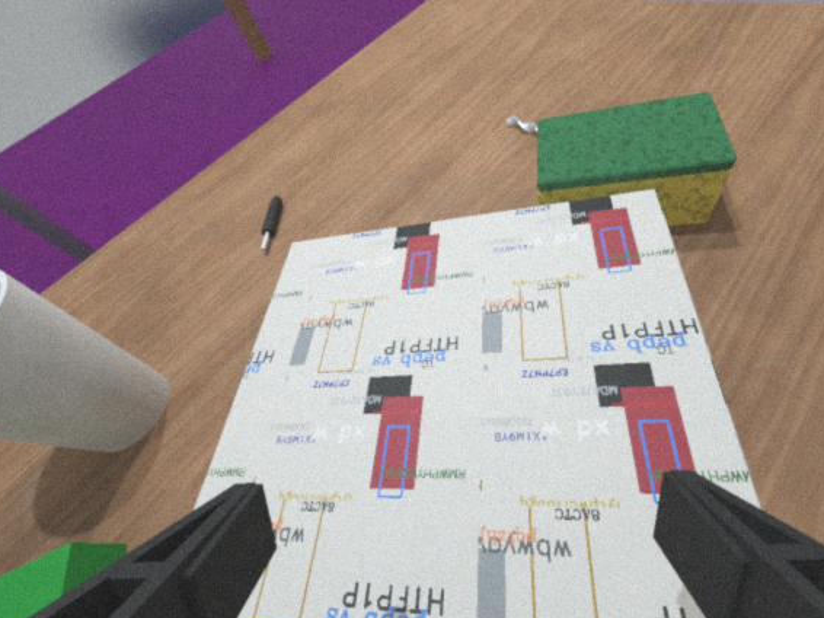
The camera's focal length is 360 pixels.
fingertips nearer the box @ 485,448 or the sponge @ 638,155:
The box.
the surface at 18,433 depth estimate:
6.7 in.
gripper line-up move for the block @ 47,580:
Left 7.1 in / down 3.3 in.
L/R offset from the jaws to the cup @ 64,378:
Left 7.4 in.
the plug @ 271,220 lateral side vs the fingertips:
Left.
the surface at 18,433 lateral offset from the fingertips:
Left 8.2 in.
